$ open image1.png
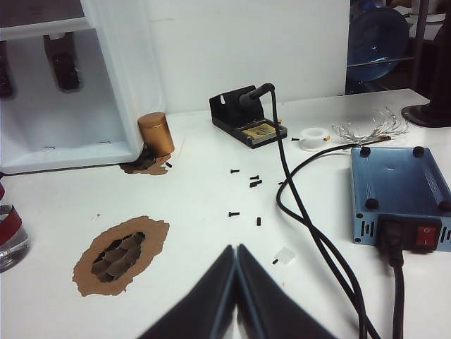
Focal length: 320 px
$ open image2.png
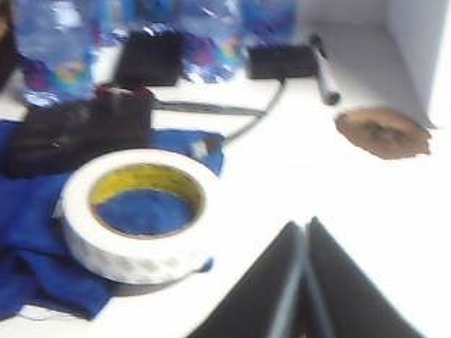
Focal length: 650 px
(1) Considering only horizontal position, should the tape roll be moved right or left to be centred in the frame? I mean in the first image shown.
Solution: Left
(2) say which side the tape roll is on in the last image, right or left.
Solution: Left
